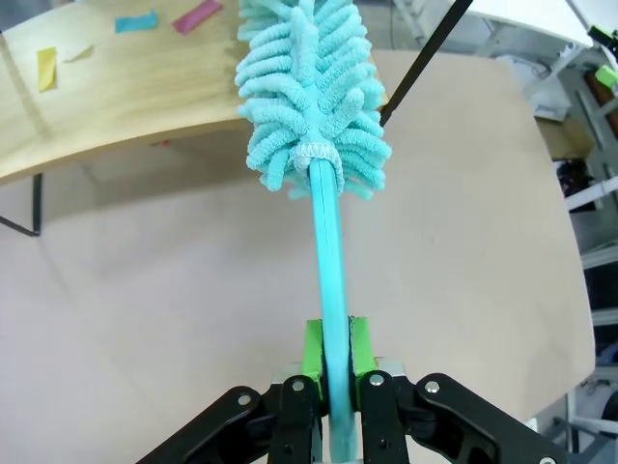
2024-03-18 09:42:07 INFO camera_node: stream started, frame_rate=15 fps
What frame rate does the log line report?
15 fps
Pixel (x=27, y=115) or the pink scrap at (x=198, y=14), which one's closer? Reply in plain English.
For the pink scrap at (x=198, y=14) versus pixel (x=27, y=115), closer to the camera is pixel (x=27, y=115).
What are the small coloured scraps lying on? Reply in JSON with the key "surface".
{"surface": "light wooden tabletop"}
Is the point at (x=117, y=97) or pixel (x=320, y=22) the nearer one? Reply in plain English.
In this photo, of the point at (x=117, y=97) and pixel (x=320, y=22), the one closer to the camera is pixel (x=320, y=22).
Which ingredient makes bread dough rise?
Yeast
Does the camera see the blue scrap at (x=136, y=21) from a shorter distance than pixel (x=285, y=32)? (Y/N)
N
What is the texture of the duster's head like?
It is fluffy, with lots of soft, finger-like strands.
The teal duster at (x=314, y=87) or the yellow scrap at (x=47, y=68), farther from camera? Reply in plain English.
Checking the teal duster at (x=314, y=87) against the yellow scrap at (x=47, y=68), the farther from the camera turns out to be the yellow scrap.
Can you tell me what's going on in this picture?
A gripper with green-tipped jaws is holding a fluffy teal duster by its handle, near a wooden table with a few coloured scraps on it.
